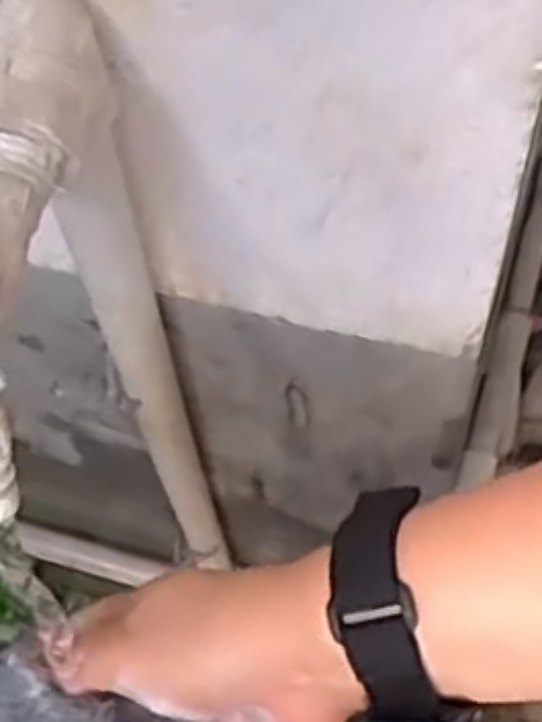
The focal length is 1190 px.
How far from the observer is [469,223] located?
15.22 inches

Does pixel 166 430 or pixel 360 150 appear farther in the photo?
pixel 166 430

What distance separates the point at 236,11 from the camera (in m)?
0.325

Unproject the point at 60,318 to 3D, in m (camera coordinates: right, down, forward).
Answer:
(-0.099, -0.020, 0.579)

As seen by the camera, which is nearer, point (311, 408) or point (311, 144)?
point (311, 144)

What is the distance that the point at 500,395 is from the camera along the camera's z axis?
1.034m

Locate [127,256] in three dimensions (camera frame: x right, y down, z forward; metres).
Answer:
(-0.051, -0.037, 0.435)

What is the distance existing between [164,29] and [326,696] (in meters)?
0.210

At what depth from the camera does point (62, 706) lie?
422mm

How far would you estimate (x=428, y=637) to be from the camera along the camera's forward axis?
1.150ft

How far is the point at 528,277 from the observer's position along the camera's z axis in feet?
3.724

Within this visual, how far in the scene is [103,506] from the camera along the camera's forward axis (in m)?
0.946

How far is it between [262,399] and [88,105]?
28.6cm

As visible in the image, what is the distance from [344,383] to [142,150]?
6.87 inches

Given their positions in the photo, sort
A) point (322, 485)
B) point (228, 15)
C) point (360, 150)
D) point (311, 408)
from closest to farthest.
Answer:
1. point (228, 15)
2. point (360, 150)
3. point (311, 408)
4. point (322, 485)

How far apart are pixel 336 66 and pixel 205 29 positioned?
1.48 inches

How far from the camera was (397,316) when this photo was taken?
462 mm

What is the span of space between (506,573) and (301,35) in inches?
6.37

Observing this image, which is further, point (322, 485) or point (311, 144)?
point (322, 485)

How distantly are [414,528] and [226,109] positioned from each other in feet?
0.464

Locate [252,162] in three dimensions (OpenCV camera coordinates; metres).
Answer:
(-0.006, -0.065, 0.394)

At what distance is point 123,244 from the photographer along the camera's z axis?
1.408ft

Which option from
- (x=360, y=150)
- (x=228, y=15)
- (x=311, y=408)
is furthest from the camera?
(x=311, y=408)
